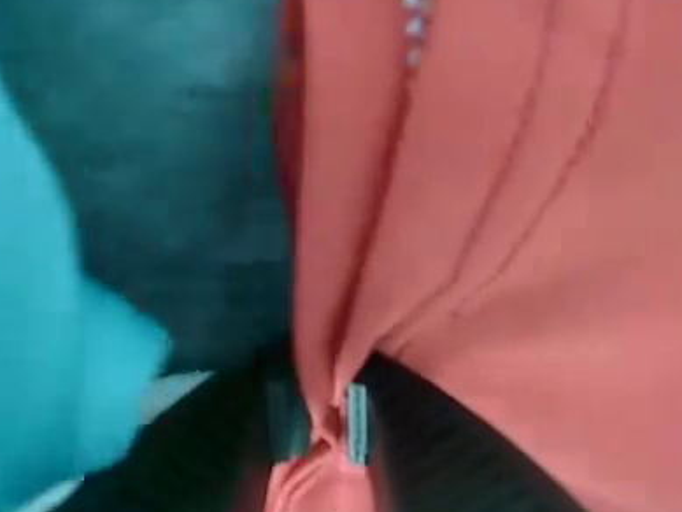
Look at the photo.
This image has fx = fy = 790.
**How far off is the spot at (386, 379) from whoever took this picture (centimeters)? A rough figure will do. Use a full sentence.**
The distance from the camera to the spot at (386, 379) is 12 centimeters.

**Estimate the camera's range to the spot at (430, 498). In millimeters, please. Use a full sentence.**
The estimated depth of the spot at (430, 498) from the camera is 95 millimeters.

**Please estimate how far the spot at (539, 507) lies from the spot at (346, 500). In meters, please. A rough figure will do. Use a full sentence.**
The spot at (539, 507) and the spot at (346, 500) are 0.05 meters apart.

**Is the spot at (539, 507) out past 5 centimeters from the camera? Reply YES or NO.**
YES.

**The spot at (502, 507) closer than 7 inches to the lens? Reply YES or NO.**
YES.

